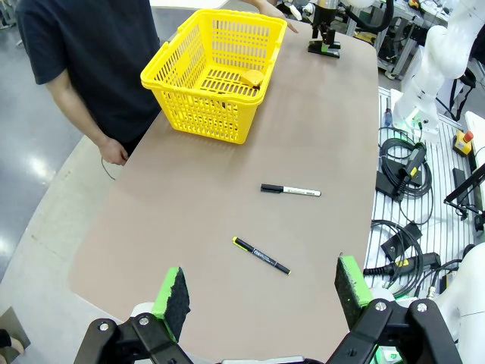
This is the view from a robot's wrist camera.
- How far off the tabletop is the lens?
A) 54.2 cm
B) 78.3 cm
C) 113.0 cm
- A)
